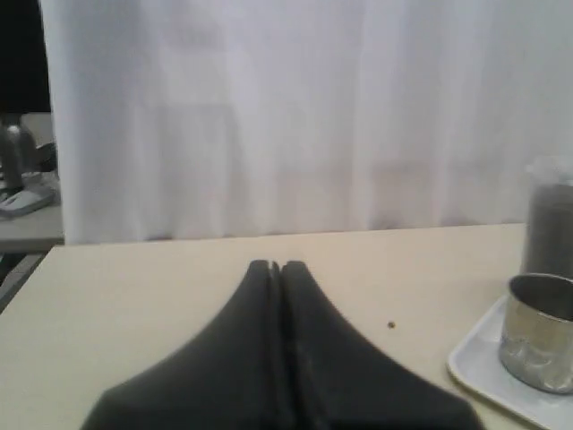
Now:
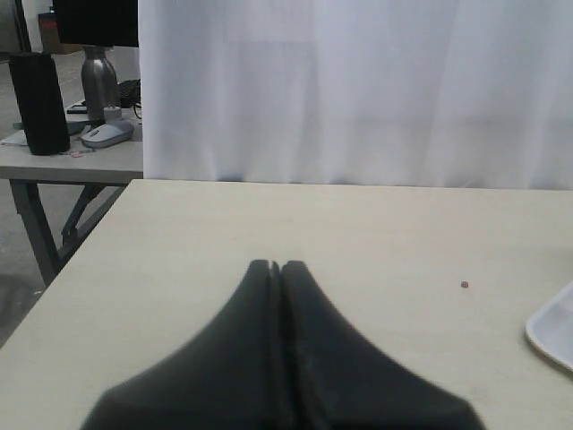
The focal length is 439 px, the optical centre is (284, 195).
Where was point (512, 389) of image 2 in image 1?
hidden
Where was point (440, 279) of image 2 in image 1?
[368, 323]
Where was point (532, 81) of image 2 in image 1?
[433, 129]
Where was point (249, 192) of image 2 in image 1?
[179, 251]
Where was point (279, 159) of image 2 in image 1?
[208, 215]
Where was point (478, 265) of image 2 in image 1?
[402, 304]
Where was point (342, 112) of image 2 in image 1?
[266, 166]
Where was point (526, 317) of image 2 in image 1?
[448, 352]
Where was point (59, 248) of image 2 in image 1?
out of view
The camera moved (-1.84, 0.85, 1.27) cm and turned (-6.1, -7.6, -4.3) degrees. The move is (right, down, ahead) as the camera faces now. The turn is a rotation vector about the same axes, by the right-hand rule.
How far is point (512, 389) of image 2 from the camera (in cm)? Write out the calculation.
In image 1: hidden, so can't triangulate
Estimated depth ≈ 36.0 cm
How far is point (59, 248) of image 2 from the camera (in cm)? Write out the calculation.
In image 1: out of view, so can't triangulate
Estimated depth ≈ 108.7 cm
